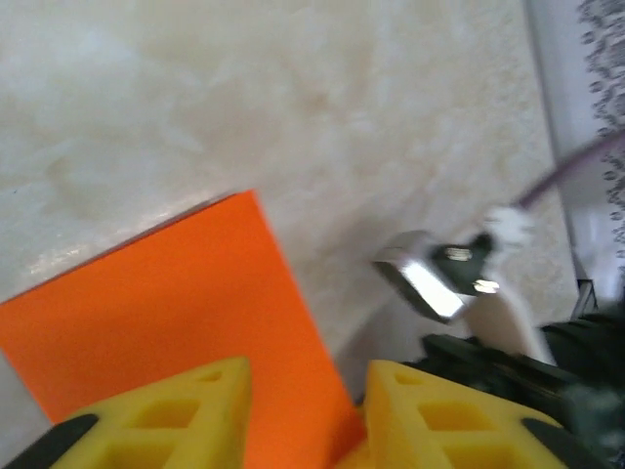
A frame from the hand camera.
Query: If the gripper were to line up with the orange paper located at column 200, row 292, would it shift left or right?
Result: left
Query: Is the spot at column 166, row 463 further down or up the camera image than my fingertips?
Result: down
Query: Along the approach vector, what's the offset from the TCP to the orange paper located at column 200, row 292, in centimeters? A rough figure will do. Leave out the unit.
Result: 6
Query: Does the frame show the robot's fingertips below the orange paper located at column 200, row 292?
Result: yes
